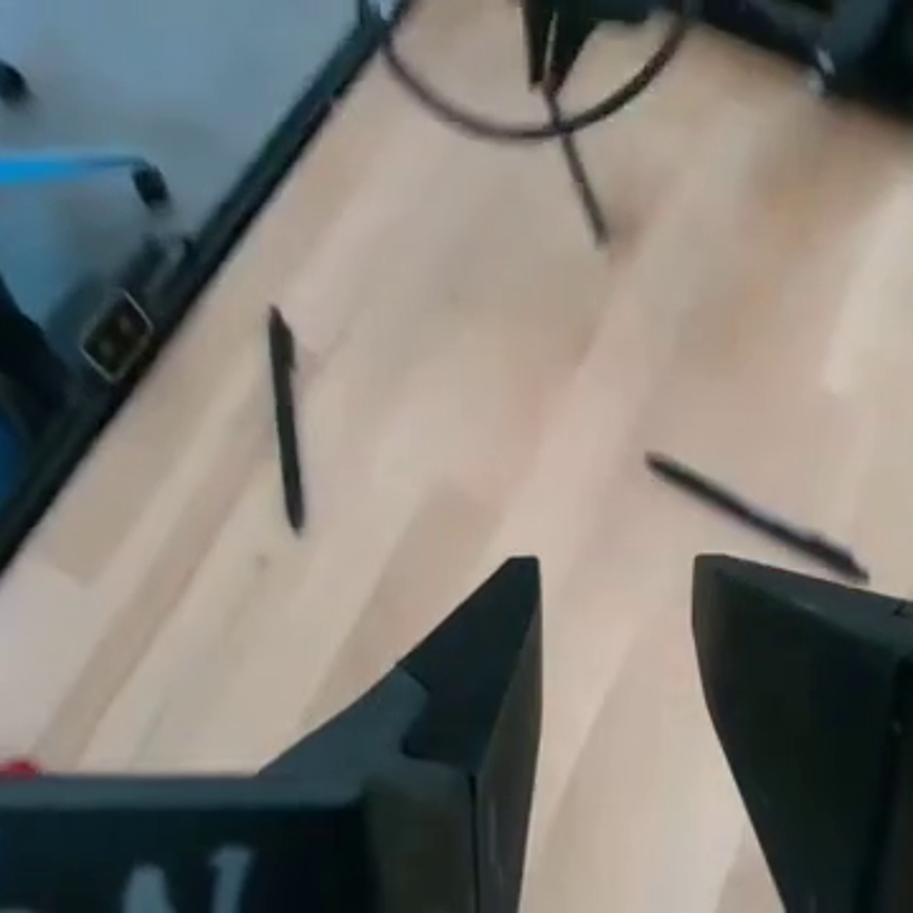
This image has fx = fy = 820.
**Which side of the slim black pen near x=280, y=341 do I nudge, left or right, so it ends up farther from the middle of the image?
[A] left
[B] right**
B

**Someone behind the camera has a finger on the slim black pen near x=280, y=341. Should I tell them to slide it left or right to reach the dark pencil near x=805, y=541?
[A] left
[B] right**
B

